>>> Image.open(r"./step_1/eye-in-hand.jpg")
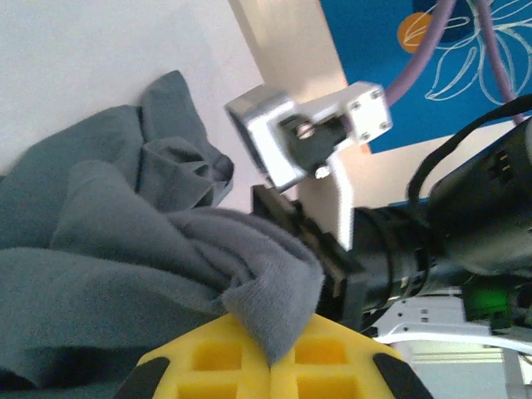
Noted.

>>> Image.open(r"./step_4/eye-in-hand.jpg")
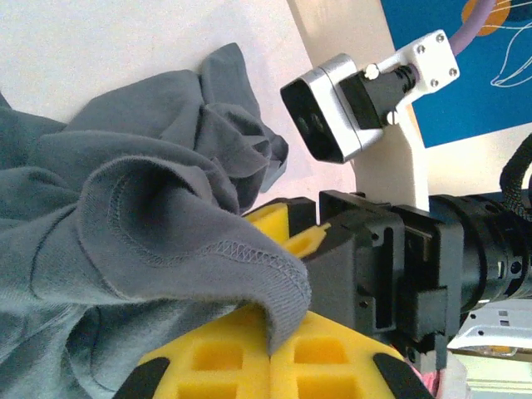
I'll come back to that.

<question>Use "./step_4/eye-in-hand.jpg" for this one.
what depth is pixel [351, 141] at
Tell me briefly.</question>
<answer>The camera's distance to pixel [351, 141] comes out to 14.2 cm.</answer>
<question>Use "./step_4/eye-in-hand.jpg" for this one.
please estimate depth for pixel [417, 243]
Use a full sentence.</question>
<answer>From where the picture was taken, pixel [417, 243] is about 12.0 cm away.</answer>
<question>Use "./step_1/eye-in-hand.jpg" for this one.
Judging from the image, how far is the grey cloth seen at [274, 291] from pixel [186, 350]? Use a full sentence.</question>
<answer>The real-world distance between the grey cloth seen at [274, 291] and pixel [186, 350] is approximately 2.2 cm.</answer>
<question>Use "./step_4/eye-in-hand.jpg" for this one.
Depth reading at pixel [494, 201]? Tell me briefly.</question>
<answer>The camera's distance to pixel [494, 201] comes out to 17.0 cm.</answer>
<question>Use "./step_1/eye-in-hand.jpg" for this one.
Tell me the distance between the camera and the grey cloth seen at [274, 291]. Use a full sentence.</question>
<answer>From where the picture was taken, the grey cloth seen at [274, 291] is about 7.5 cm away.</answer>
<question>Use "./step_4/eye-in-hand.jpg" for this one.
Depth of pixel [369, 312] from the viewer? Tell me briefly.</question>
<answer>From the lens, pixel [369, 312] is about 11.9 cm away.</answer>
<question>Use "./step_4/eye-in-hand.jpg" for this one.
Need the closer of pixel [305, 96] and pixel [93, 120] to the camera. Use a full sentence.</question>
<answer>Checking pixel [305, 96] against pixel [93, 120], the one with less depth is pixel [305, 96].</answer>
